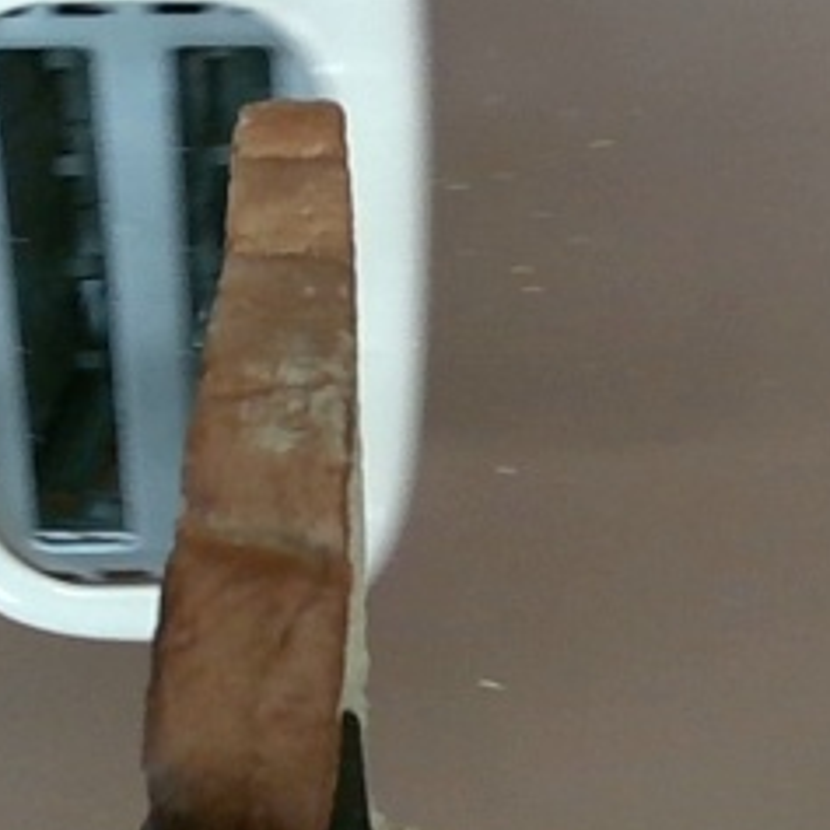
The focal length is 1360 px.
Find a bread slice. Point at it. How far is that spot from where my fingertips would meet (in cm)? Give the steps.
Where the fingertips would meet: at (269, 786), depth ≈ 16.4 cm
Bread slice: at (260, 670), depth ≈ 12.9 cm
Forward = object depth - fingertip depth = 12.9 - 16.4 = -3.5 cm
Right of the fingertips ≈ 0.1 cm
Down from the fingertips ≈ -2.4 cm
Straight-line distance = √(forward² + right² + down²) = √((-3.5)² + 0.1² + (-2.4)²) = 4.2 cm
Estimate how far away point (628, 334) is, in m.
0.503
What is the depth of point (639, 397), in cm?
51.2
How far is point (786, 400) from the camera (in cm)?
51.5
